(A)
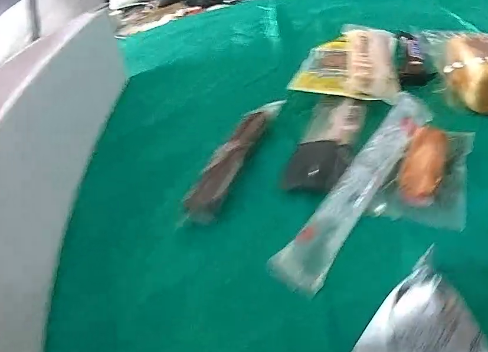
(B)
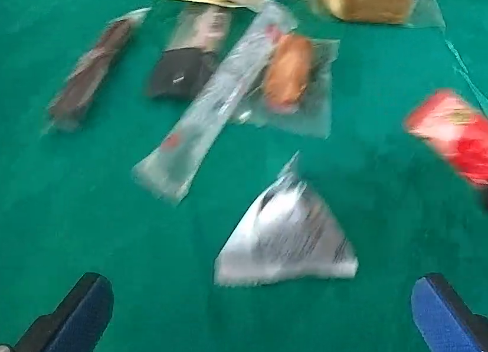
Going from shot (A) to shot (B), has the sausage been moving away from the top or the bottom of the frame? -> the bottom
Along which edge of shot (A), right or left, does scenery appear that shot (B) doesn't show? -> left
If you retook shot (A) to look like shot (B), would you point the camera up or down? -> down
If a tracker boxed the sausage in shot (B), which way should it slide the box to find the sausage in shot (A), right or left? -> right
